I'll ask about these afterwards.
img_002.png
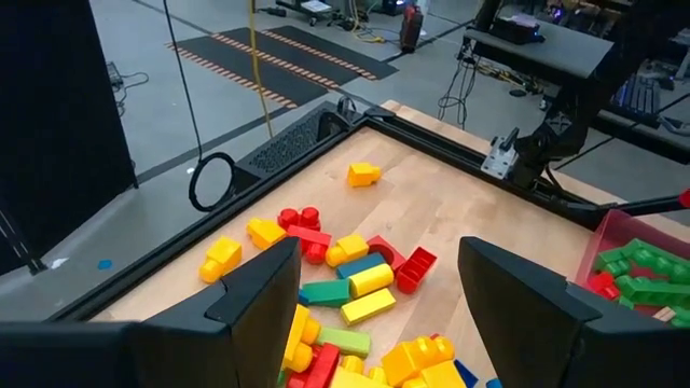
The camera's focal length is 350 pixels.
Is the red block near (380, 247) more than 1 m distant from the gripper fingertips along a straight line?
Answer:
no
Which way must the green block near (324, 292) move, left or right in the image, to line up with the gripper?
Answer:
right
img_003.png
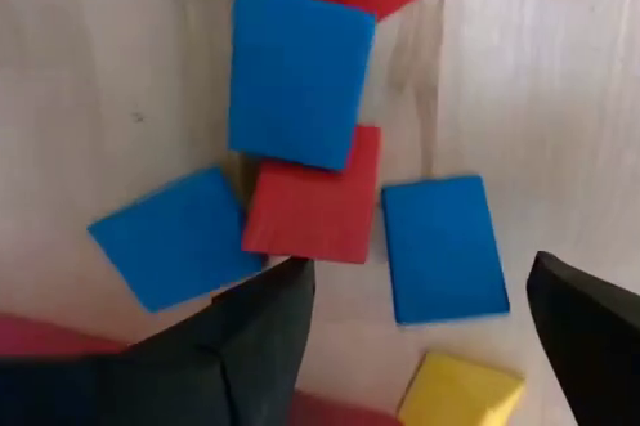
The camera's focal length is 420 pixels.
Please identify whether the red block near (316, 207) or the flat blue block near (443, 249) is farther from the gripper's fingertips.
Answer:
the red block
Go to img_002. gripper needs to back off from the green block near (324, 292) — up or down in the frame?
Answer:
up
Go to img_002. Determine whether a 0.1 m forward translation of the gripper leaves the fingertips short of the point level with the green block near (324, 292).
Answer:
yes
